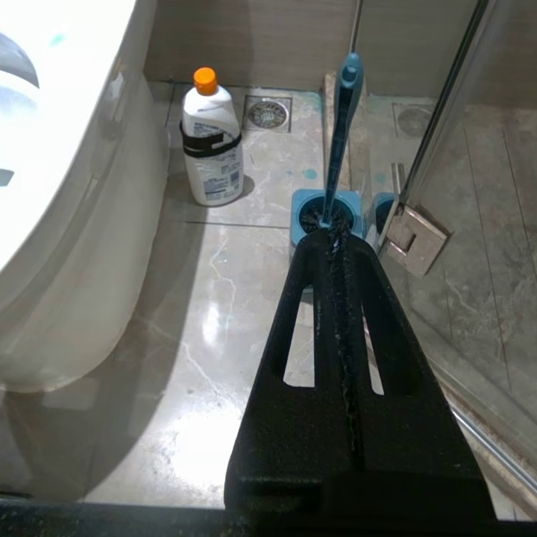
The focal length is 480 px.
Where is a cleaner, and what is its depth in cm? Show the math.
Location: (209, 125)
Endpoints: (182, 139), (240, 133)
Apparent size = √((240 − 182)² + (139 − 133)²) = 58 px
Real size ≈ 8.9 cm
Distance = focal length × real size ÷ apparent size = 480 × 8.9 ÷ 58 = 73.7 cm
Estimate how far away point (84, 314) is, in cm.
64.8
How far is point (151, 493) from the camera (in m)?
0.631
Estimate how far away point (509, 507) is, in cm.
60.6
